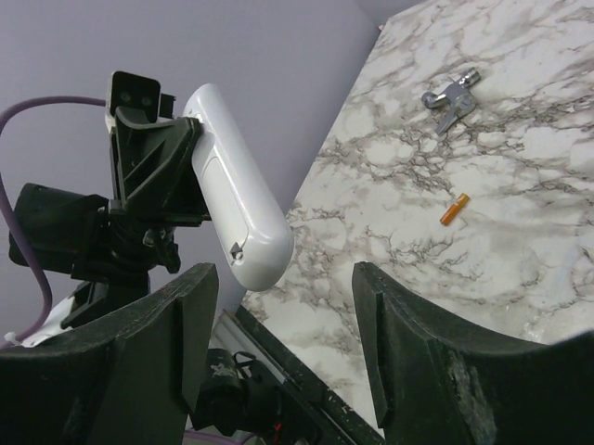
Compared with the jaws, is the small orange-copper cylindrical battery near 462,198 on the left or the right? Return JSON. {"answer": "right"}
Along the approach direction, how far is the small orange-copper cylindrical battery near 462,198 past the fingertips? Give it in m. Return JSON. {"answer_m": 0.216}
